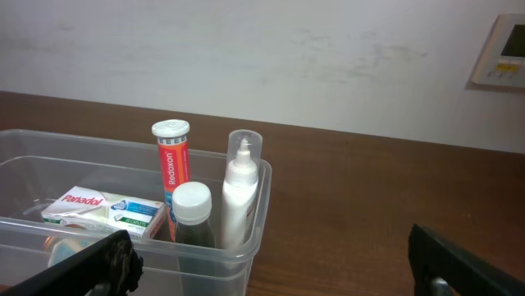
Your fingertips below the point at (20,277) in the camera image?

No.

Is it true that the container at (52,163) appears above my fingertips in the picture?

Yes.

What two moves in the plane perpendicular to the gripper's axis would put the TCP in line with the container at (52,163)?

Left: 0.258 m; down: 0.082 m.

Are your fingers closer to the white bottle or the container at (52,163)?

The white bottle.

